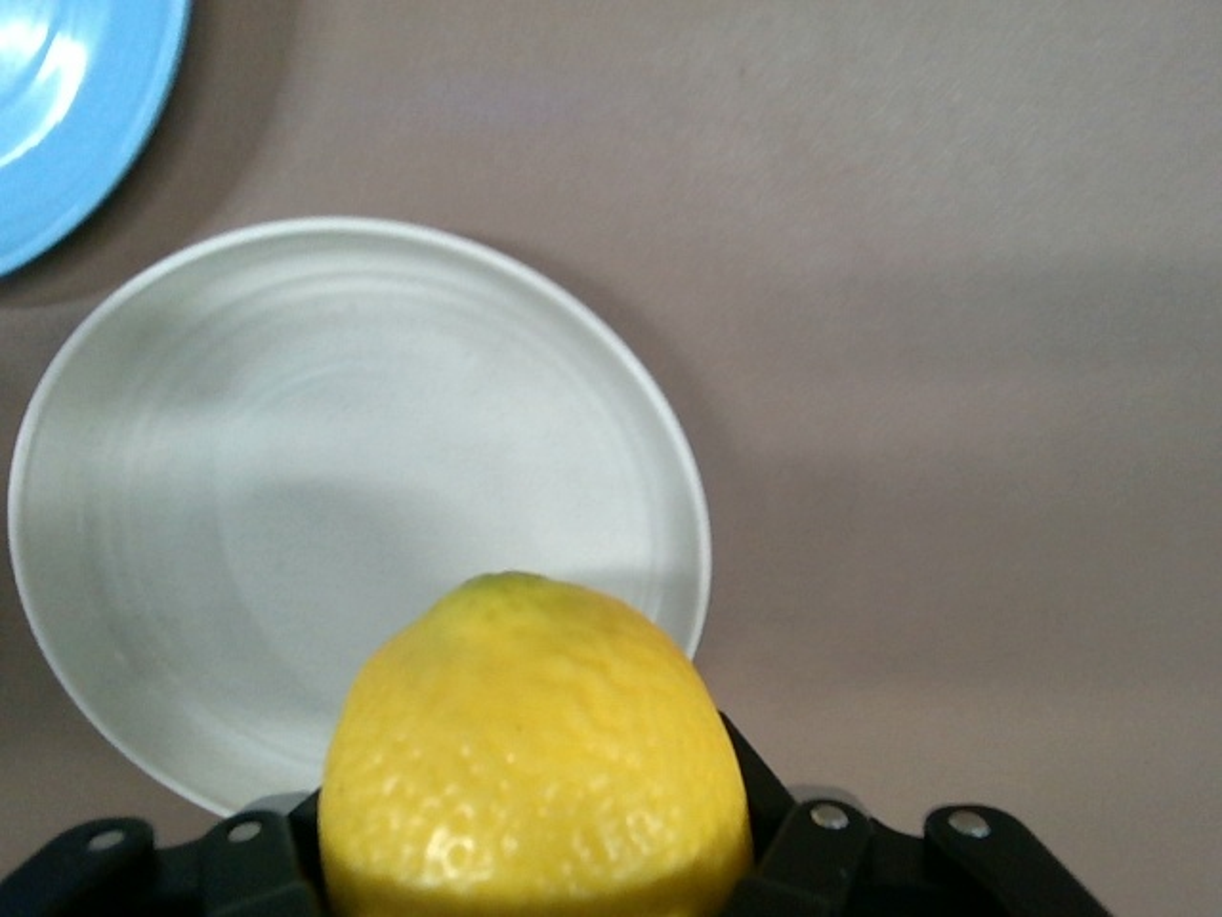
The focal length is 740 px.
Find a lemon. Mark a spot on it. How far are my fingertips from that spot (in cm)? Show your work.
Where the fingertips would meet: pixel (566, 730), depth ~ 16.4 cm
Lemon: pixel (531, 753), depth ~ 9.6 cm
Forward = object depth - fingertip depth = 9.6 - 16.4 = -6.8 cm
Right of the fingertips ~ 0.0 cm
Down from the fingertips ~ -2.2 cm
Straight-line distance = sqrt(forward**2 + right**2 + down**2) = sqrt((-6.8)**2 + 0.0**2 + (-2.2)**2) = 7.1 cm
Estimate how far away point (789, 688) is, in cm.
26.4
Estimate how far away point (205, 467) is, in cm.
22.2
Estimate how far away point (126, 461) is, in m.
0.217
